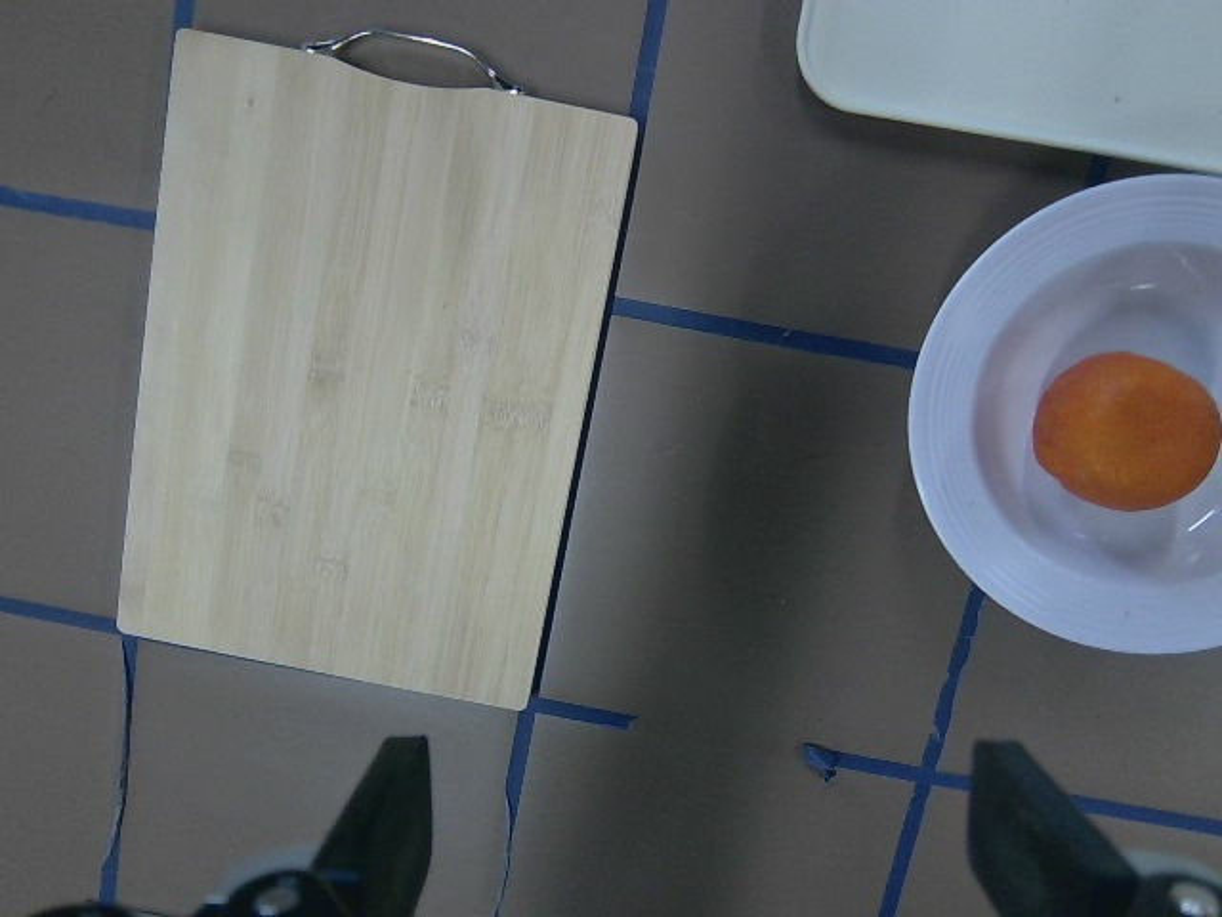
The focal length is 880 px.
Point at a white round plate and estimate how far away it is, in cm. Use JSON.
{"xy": [1114, 268], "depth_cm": 44.3}
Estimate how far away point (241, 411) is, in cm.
49.2
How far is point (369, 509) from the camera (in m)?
0.499
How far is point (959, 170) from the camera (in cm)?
46.6
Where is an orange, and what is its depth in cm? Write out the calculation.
Position in the image: (1127, 434)
Endpoints: (1092, 500), (1161, 362)
Size in the image = √((1161 − 1092)² + (500 − 362)²) = 154 px
Actual size ≈ 7.6 cm
Depth = focal length × actual size ÷ size in the image = 880 × 7.6 ÷ 154 = 43.4 cm
